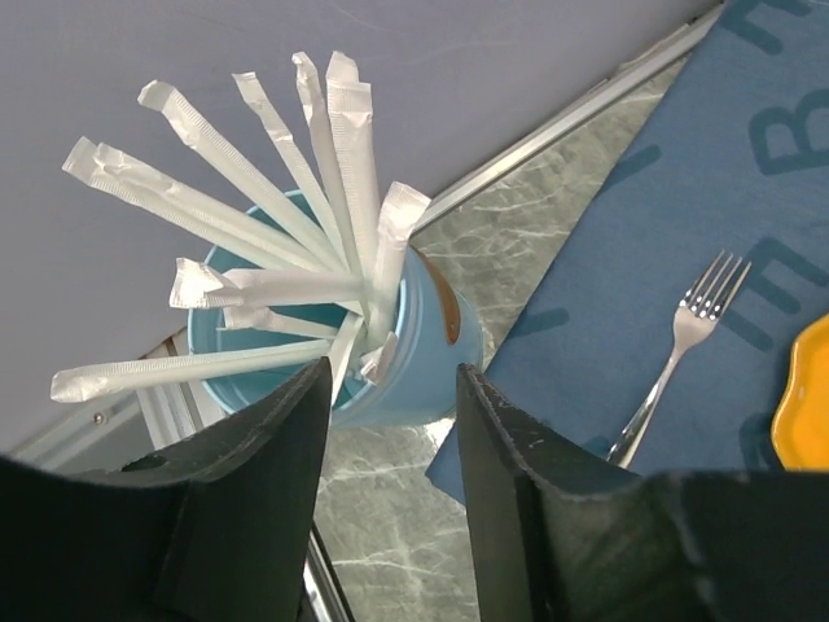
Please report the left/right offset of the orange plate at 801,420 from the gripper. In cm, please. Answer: right by 21.2 cm
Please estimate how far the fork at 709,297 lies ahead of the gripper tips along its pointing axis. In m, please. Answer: ~0.118 m
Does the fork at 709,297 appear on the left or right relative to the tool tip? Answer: right
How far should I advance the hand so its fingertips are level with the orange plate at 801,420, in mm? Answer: ~48 mm
